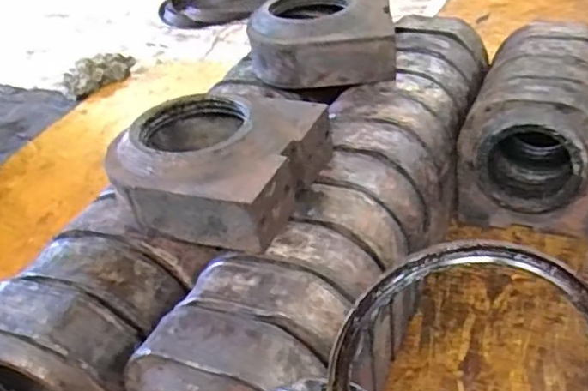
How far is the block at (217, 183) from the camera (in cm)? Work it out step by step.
Edges: (104, 158), (330, 158)
True size ≈ 36.0 cm
Size in pixels = 330 - 104 = 226 px
Focal length ≈ 630 px
Distance = focal length · true size / size in pixels = 630 · 36.0 / 226 = 100.4 cm
